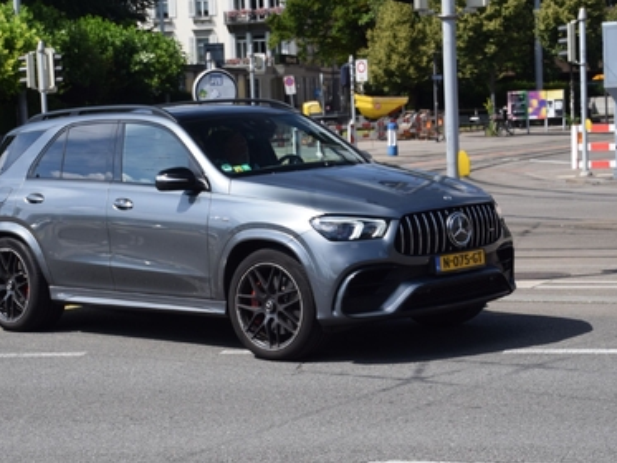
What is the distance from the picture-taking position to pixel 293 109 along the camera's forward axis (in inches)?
421

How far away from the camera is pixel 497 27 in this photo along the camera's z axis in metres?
73.4

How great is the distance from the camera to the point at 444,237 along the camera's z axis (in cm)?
894

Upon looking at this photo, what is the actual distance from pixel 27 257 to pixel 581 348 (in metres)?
4.26

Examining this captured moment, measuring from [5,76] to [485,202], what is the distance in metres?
50.6

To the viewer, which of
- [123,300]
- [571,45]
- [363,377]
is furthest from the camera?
[571,45]

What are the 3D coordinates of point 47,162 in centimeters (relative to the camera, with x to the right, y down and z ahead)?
(-203, -53, 1077)

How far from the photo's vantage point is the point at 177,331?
10.7 m

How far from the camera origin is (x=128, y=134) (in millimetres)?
10229

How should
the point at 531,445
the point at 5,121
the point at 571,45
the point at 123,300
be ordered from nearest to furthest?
1. the point at 531,445
2. the point at 123,300
3. the point at 571,45
4. the point at 5,121

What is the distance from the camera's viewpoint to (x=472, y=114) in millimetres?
76094

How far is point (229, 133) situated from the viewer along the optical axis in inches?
390

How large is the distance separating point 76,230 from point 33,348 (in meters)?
0.92

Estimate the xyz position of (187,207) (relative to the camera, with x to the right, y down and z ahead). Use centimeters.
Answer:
(-83, -16, 951)

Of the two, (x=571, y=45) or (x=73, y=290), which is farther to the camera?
(x=571, y=45)

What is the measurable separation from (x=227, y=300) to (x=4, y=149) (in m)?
3.07

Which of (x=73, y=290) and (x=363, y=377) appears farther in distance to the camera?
(x=73, y=290)

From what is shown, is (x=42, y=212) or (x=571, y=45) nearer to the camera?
(x=42, y=212)

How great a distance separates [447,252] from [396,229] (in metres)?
0.47

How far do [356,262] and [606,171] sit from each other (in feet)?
78.1

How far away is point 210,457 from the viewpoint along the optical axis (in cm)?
659

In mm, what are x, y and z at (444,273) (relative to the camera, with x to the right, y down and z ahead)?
(869, 270, 8923)

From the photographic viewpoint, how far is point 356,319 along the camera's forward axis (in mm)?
8683
